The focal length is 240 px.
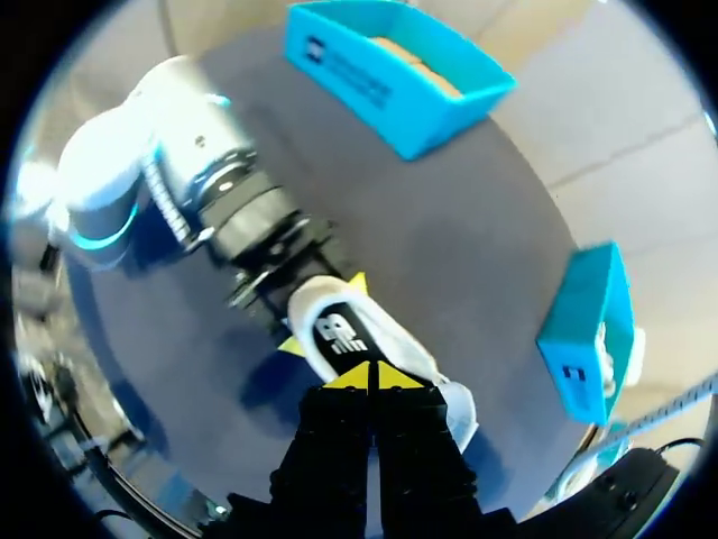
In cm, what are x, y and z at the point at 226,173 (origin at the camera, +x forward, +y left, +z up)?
(16.2, 13.0, 8.9)

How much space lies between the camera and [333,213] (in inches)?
11.87

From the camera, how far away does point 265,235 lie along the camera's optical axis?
0.139 m

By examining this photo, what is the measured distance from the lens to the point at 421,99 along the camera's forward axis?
231 millimetres

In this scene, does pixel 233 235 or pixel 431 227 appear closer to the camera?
pixel 233 235

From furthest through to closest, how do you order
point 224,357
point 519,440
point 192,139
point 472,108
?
1. point 519,440
2. point 472,108
3. point 224,357
4. point 192,139

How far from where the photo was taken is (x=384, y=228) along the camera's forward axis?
31.8cm

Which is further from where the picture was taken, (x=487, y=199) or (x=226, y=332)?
(x=487, y=199)

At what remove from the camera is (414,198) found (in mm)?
338

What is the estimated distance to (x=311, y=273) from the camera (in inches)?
11.12

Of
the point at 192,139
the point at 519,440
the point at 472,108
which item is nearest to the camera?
the point at 192,139

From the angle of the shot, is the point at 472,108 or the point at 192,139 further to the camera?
the point at 472,108

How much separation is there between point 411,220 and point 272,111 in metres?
0.295

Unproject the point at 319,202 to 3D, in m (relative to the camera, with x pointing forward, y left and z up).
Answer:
(0.298, 0.074, 0.098)

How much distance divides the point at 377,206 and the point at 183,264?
282mm

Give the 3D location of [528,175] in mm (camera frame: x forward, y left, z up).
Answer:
(443, -371, 241)

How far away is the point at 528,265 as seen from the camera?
395mm

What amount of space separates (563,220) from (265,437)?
78.0 cm

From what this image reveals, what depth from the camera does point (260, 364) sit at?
0.253 meters

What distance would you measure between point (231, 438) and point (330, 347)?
21.0cm

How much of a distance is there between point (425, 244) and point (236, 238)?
259mm

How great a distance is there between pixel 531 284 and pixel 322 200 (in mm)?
405

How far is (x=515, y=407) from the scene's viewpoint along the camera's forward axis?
0.351 m
